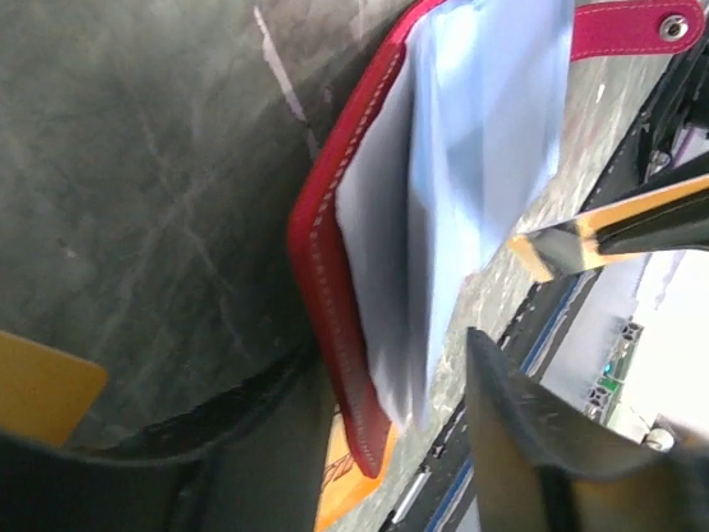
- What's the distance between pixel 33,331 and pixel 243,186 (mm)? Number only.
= 43
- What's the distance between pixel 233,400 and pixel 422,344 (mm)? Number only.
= 59
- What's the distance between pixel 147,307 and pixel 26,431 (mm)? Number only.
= 27
